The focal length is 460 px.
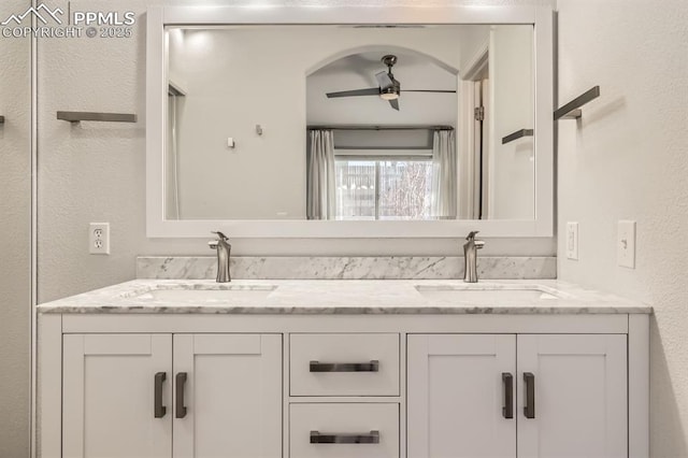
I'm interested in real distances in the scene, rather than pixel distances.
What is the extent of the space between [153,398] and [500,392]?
0.85m

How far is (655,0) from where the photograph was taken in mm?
1092

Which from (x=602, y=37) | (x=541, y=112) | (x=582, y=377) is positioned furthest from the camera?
(x=541, y=112)

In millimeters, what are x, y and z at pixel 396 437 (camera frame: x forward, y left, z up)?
(1123, -126, -505)

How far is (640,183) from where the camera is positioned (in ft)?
3.79

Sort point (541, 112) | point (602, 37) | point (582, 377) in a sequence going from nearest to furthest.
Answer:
1. point (582, 377)
2. point (602, 37)
3. point (541, 112)

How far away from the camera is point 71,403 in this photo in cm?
114

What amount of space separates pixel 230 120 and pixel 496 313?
1118mm

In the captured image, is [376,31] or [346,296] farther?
[376,31]

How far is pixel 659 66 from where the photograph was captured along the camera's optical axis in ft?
3.53

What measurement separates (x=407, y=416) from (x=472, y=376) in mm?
184

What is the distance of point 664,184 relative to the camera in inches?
41.9

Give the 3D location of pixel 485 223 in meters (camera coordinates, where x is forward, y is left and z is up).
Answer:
(1.65, -0.51, 0.02)

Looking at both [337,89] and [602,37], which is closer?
[602,37]

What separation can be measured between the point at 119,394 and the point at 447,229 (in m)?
1.13

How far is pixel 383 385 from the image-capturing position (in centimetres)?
113

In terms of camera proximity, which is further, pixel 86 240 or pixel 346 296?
pixel 86 240

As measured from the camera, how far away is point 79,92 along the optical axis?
5.46 ft

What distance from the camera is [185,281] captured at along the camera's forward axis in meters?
1.63

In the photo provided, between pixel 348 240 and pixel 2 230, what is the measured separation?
1200 mm

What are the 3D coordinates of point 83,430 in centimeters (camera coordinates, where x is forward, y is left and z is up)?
(114, 64, -49)

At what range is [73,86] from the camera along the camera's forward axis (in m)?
1.67

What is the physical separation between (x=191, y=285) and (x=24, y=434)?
847 mm
